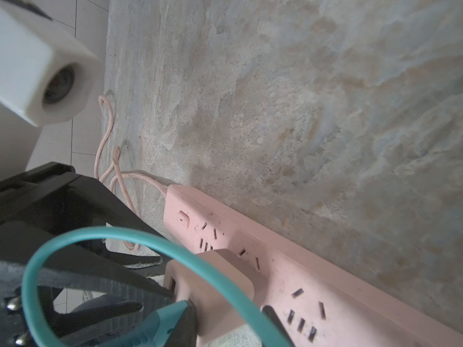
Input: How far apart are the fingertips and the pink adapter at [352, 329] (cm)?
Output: 5.8
